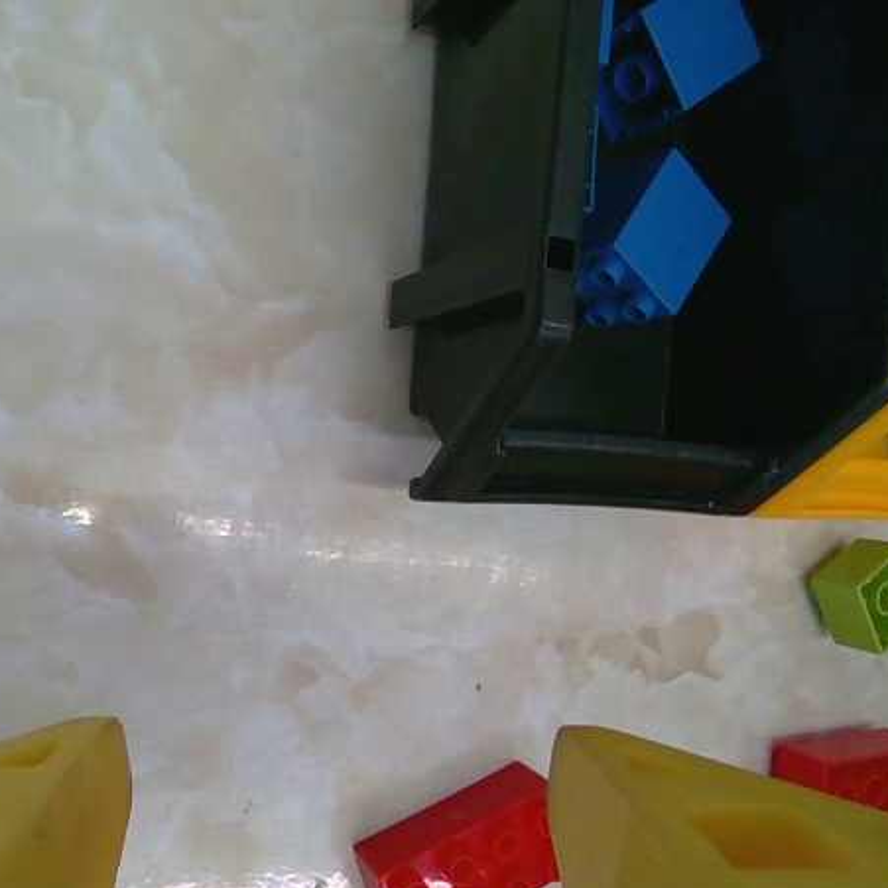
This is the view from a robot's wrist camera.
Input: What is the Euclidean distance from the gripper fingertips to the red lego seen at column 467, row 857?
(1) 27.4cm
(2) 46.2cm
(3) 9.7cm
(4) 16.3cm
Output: (4) 16.3cm
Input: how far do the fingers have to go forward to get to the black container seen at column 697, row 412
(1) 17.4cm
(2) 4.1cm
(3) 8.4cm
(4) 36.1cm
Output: (1) 17.4cm
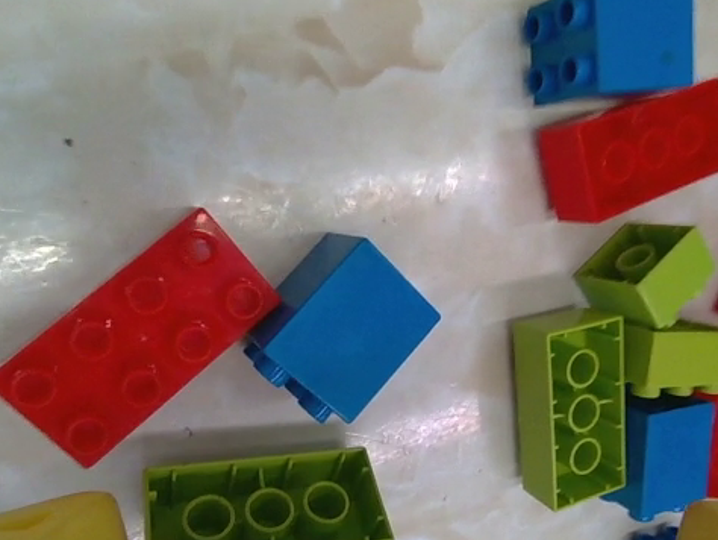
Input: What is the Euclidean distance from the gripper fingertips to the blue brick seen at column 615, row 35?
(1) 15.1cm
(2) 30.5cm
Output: (1) 15.1cm
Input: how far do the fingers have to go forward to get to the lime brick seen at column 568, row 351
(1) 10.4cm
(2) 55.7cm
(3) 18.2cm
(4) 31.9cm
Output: (1) 10.4cm
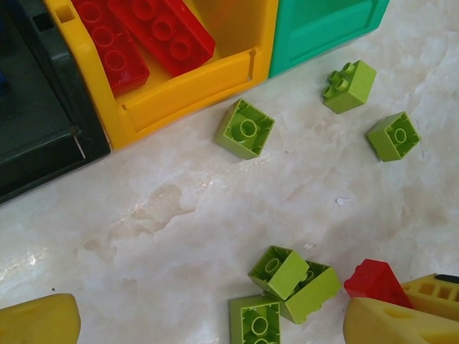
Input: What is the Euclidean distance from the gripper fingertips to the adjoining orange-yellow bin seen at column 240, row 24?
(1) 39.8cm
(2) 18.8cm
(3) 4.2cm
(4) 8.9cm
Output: (2) 18.8cm
